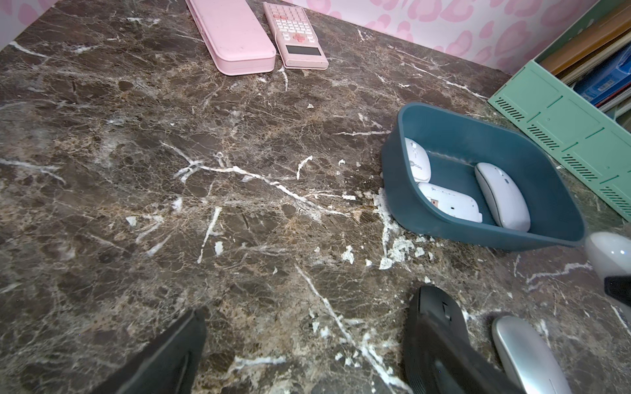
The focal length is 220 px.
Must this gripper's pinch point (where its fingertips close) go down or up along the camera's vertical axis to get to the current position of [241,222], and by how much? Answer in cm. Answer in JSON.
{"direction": "up", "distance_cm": 2.5}

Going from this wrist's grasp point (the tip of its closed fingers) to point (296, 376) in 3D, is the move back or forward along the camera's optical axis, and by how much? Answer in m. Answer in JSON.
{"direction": "forward", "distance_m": 0.088}

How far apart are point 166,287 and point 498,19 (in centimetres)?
80.5

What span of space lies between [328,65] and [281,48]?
0.087m

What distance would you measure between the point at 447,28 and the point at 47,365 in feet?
2.639

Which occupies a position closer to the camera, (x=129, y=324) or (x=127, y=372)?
(x=127, y=372)

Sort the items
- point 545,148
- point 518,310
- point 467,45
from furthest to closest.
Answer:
1. point 467,45
2. point 545,148
3. point 518,310

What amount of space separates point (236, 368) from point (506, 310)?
0.303m

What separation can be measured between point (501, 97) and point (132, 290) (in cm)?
66.1

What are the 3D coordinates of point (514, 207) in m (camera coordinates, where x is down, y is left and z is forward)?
(0.014, -0.282, 0.301)

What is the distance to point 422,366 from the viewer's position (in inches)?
3.66

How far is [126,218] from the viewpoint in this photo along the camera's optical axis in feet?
0.677

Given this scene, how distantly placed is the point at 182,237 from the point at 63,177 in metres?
0.125

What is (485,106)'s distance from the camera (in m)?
0.472

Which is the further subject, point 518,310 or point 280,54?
point 280,54

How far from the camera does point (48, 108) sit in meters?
0.236

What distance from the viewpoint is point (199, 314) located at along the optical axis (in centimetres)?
18.7

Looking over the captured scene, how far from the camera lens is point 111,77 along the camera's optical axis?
0.274 m

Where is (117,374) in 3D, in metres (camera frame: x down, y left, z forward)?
(0.047, 0.054, 0.062)

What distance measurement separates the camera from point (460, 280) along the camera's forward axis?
262 mm

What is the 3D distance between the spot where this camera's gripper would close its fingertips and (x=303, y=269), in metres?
0.130

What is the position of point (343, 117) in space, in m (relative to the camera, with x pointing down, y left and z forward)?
(-0.116, -0.056, 0.345)

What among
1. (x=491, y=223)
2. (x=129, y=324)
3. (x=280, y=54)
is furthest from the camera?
(x=280, y=54)

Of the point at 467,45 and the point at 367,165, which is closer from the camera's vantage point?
the point at 367,165

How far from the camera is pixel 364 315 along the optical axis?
218 millimetres

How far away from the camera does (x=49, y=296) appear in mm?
169

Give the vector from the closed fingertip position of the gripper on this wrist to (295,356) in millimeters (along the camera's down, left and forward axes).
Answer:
(78, 11, 94)
